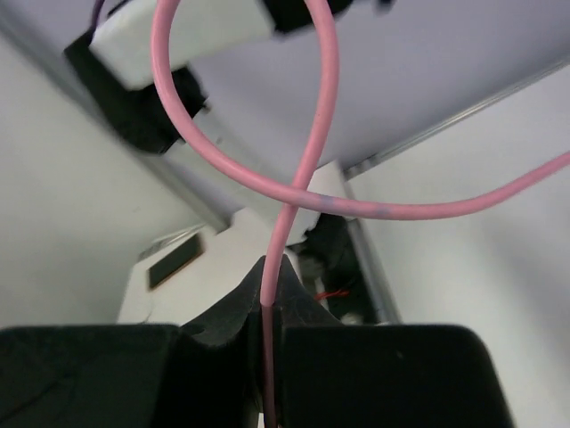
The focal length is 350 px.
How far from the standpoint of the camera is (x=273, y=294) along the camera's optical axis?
9.8 centimetres

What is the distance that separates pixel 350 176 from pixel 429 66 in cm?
24.6

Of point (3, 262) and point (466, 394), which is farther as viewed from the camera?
point (3, 262)

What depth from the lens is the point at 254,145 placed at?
71.8cm

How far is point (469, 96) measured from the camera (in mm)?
672

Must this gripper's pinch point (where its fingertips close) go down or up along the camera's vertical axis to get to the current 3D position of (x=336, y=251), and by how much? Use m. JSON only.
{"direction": "down", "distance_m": 0.026}

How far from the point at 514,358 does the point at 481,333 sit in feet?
0.130

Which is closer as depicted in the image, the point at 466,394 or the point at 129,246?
the point at 466,394

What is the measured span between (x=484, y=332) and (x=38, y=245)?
102.8cm

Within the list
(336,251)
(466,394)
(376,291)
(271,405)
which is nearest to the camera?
(466,394)

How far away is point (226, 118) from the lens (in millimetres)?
672

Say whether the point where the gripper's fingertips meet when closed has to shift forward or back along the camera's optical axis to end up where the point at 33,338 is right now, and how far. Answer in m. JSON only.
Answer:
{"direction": "back", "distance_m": 0.116}

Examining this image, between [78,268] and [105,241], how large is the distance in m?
0.147

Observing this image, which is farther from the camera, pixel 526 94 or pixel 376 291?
pixel 526 94

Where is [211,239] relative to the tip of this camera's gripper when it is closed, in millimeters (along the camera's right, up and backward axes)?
(-171, -34, -678)

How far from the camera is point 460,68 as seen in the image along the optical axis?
0.635 metres

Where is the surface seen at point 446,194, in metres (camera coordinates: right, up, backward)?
(0.253, 0.034, -0.554)

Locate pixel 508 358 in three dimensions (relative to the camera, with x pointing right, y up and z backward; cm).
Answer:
(24.2, -15.5, -38.0)

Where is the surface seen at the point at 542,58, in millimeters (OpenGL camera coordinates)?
(464, 286, -630)

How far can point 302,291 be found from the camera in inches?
3.99

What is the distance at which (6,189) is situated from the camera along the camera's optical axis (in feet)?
2.598

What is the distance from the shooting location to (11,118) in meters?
0.680

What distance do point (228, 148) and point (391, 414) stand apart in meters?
0.384

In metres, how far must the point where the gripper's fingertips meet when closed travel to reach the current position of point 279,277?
0.036

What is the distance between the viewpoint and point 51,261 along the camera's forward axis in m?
0.967

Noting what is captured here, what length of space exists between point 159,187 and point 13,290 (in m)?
0.602

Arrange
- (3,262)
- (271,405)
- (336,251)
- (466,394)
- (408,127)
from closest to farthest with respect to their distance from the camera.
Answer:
(466,394), (271,405), (336,251), (408,127), (3,262)
